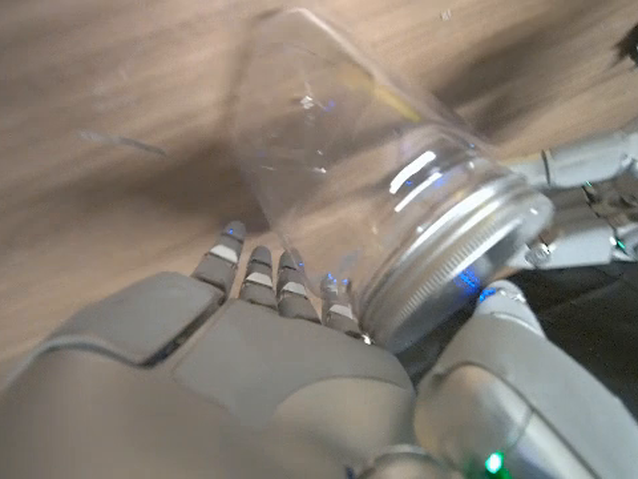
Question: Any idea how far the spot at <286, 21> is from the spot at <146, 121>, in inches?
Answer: about 3.6 inches

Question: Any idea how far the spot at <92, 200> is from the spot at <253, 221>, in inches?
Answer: about 4.3 inches

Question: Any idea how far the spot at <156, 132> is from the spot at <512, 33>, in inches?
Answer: about 10.2 inches

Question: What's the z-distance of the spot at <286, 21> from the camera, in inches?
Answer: about 6.2 inches

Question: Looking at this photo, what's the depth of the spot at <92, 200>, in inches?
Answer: about 7.1 inches

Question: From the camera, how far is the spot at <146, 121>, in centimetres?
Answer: about 16.4 centimetres

